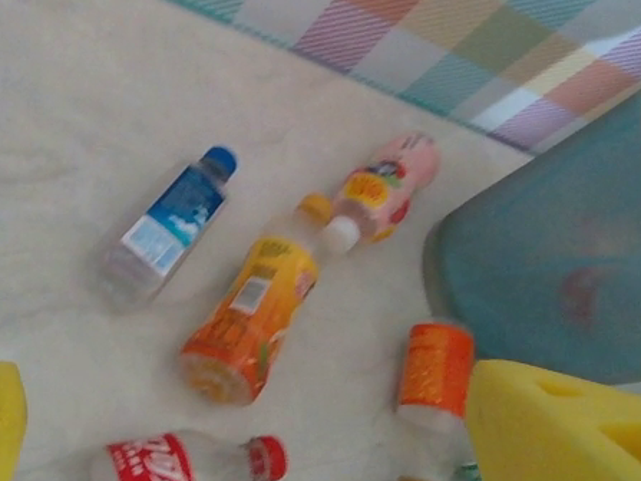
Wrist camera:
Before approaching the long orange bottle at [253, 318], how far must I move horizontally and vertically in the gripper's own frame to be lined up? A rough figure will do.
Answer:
Right by 1 cm, down by 20 cm.
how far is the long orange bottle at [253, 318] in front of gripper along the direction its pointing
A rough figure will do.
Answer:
26 cm.
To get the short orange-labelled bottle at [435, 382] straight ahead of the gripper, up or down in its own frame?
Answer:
Down.
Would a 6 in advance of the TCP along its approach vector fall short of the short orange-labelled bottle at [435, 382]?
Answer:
Yes.
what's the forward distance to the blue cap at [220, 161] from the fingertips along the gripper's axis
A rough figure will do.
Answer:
38 cm.
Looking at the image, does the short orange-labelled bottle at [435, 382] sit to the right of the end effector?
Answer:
Yes.
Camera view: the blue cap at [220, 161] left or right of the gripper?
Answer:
Left.
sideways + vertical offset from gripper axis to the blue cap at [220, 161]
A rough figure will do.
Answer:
Left by 2 cm, down by 13 cm.
